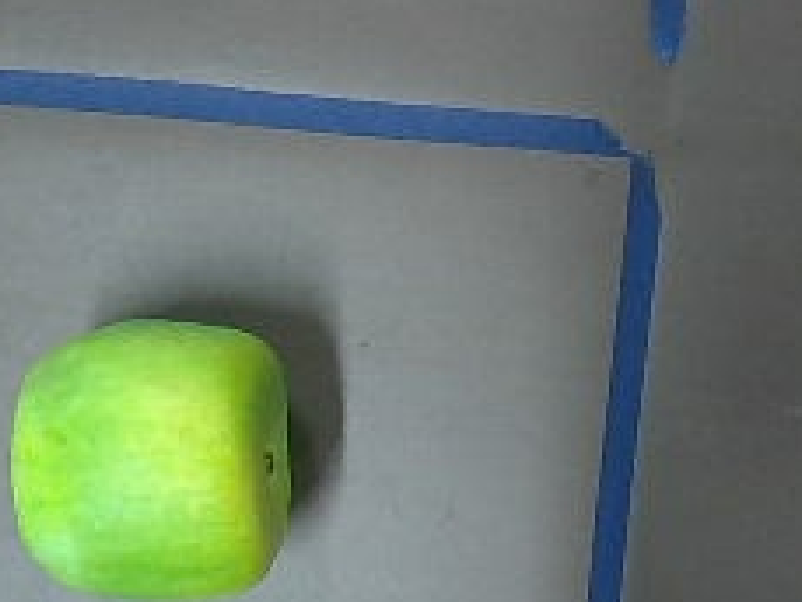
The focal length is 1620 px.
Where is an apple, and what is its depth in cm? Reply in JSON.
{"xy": [152, 425], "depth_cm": 41.4}
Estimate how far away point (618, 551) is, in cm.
49.2
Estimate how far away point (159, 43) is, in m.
0.460
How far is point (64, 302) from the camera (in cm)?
47.7
